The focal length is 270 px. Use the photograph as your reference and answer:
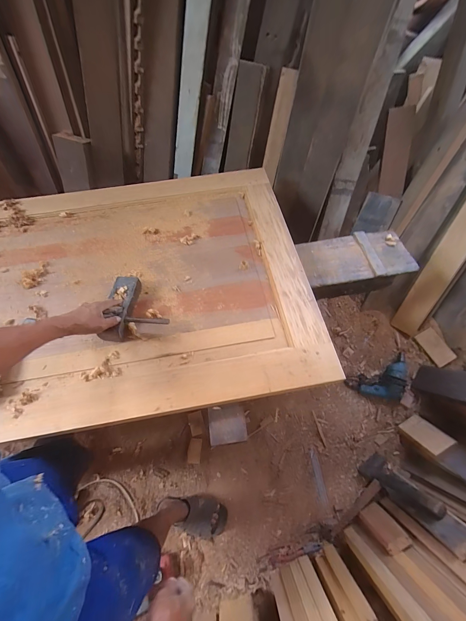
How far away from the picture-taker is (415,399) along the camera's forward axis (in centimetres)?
116.3

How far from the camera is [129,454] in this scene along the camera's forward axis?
117.7 centimetres

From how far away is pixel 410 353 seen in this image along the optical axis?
125.8 cm

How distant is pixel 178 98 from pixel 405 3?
76.3 centimetres

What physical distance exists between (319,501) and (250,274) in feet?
3.036

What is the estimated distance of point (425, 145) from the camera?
3.527 ft

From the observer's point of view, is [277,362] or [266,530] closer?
[277,362]

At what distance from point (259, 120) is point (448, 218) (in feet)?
2.786

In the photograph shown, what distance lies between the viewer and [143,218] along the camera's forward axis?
0.938 m

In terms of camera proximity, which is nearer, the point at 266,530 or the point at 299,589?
the point at 299,589

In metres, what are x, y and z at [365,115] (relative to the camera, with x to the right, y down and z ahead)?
(0.477, -0.703, 0.987)

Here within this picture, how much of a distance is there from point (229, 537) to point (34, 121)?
1.698 m

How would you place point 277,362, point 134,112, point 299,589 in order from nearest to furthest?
point 277,362 < point 299,589 < point 134,112

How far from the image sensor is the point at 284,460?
3.767ft

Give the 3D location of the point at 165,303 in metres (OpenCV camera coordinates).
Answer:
(-0.191, -0.019, 0.770)

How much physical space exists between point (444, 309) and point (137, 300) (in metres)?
1.310

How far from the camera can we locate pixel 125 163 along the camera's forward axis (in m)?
1.129

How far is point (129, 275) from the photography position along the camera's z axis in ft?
2.648

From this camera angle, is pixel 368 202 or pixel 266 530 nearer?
pixel 266 530

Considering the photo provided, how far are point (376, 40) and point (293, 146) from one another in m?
0.360

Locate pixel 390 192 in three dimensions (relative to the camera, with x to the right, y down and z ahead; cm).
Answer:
(67.0, -50.2, 116.5)

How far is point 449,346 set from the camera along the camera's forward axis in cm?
123.4

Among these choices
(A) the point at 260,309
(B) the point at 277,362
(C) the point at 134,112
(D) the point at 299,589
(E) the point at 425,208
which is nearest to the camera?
(B) the point at 277,362
